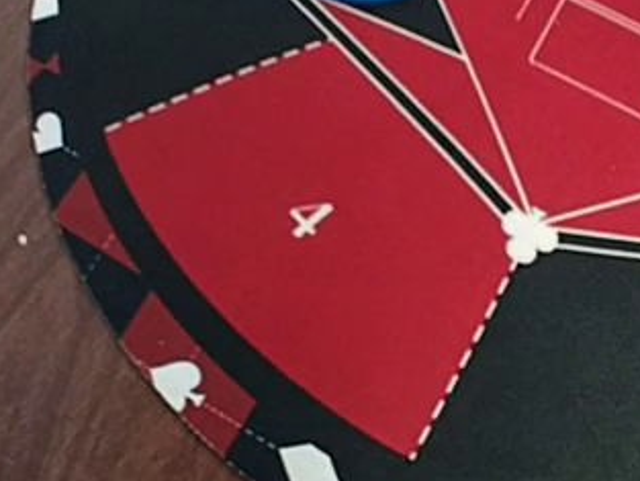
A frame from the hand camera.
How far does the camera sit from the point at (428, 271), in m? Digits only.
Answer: 0.186
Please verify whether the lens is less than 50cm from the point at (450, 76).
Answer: yes
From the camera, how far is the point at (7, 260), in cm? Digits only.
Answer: 19.8
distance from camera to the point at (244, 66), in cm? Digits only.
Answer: 21.6
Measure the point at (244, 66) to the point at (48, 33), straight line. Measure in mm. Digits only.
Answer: 77
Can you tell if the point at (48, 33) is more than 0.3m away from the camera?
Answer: no
